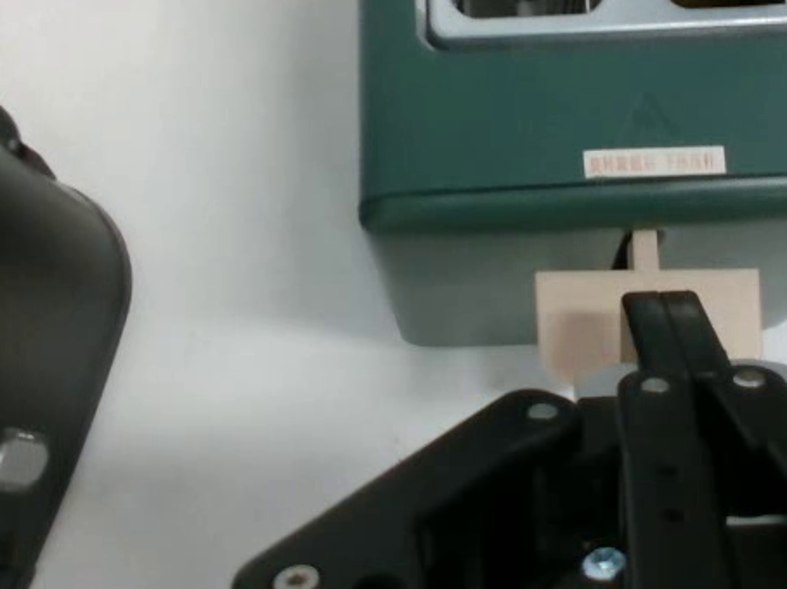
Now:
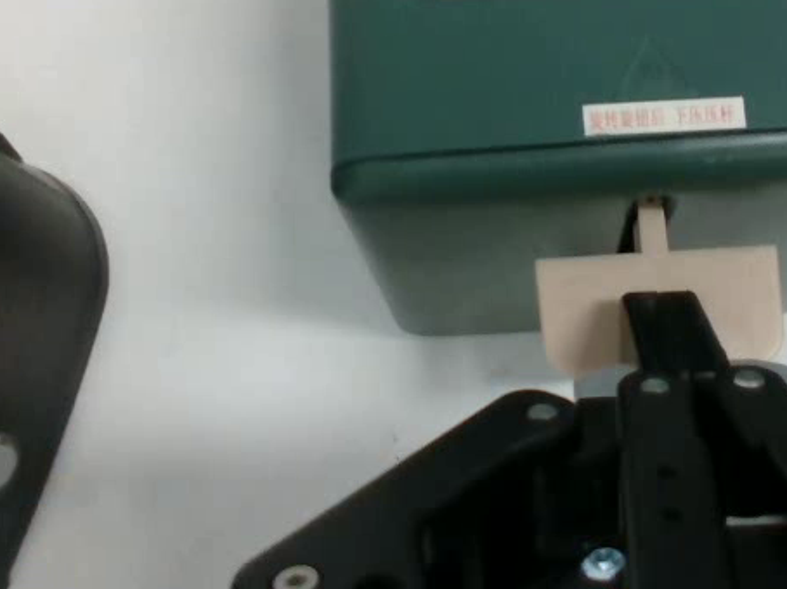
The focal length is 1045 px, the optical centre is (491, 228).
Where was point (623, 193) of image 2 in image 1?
[617, 226]
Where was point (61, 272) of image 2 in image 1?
[92, 283]
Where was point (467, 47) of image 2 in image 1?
[482, 97]
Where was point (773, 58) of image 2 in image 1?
[751, 112]
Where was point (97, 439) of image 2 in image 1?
[120, 438]
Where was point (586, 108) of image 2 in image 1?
[587, 153]
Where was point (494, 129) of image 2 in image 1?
[506, 169]
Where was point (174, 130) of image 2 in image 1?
[194, 150]
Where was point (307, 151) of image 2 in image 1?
[319, 172]
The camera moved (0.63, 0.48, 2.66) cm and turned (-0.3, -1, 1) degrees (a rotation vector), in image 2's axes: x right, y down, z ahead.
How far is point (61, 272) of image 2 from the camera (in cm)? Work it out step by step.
Match in image 1: (92, 283)
Lens distortion: small
Without the rotation = (92, 283) rotated by (0.3, 1, -1) degrees = (114, 284)
Disparity in x = 114 − 61 = 53 px
Pixels from centre = 114 − 491 = -377 px
Depth = (focal length × move right − pixels from centre × move ahead) ÷ disparity = (1045 × 0.63 − (-377) × 2.66) ÷ 53 = (658.35 − (-1002.82)) ÷ 53 = 1661.17 ÷ 53 = 31.3 cm
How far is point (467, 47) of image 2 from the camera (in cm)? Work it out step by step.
Match in image 1: (482, 97)
Lens distortion: small
Without the rotation = (482, 97) rotated by (0.3, 1, -1) degrees = (498, 91)
Disparity in y = 91 − 47 = 44 px
Pixels from centre = 91 − 228 = -137 px
Depth = (focal length × move down − pixels from centre × move ahead) ÷ disparity = (1045 × 0.48 − (-137) × 2.66) ÷ 44 = (501.6 − (-364.42)) ÷ 44 = 866.02 ÷ 44 = 19.7 cm
